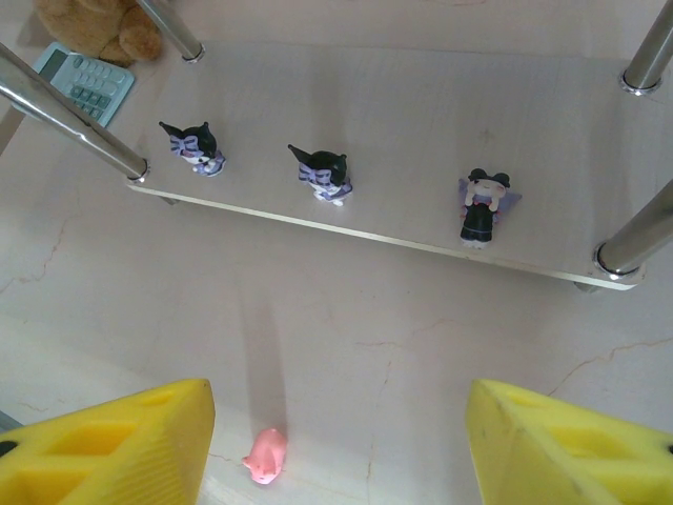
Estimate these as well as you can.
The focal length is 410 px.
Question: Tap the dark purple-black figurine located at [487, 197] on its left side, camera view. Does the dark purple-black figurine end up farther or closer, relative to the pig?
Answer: Farther

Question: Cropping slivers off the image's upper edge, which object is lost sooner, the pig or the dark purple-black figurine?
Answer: The dark purple-black figurine

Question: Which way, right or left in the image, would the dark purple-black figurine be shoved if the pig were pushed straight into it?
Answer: Right

